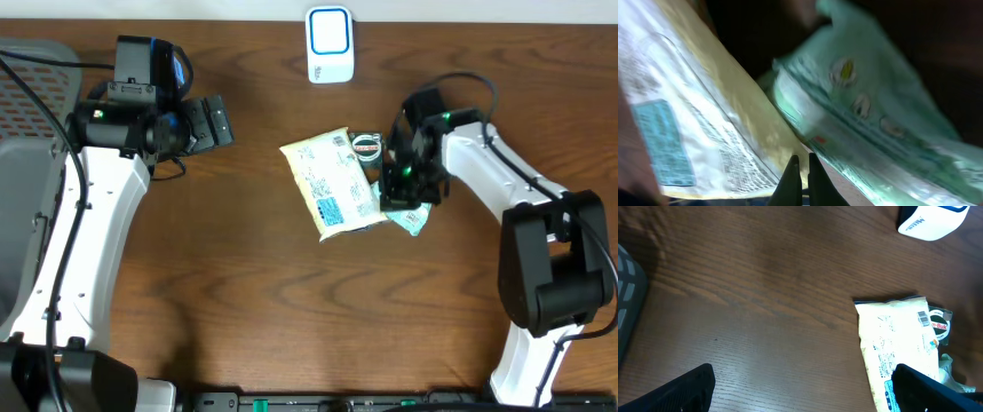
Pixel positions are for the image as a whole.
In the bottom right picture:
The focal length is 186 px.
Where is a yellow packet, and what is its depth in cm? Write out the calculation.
Position in the image: (891, 343)
Endpoints: (863, 358), (937, 348)
Span in pixels = √((937 - 863)² + (358 - 348)²) = 75 px
Physical span ≈ 11.5 cm
Distance = focal length × physical span / span in pixels = 186 × 11.5 / 75 = 28.5 cm
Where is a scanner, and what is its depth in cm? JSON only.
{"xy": [929, 220], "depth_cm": 29.5}
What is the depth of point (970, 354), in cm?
37.2
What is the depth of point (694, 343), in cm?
27.4
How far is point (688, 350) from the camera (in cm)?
27.3
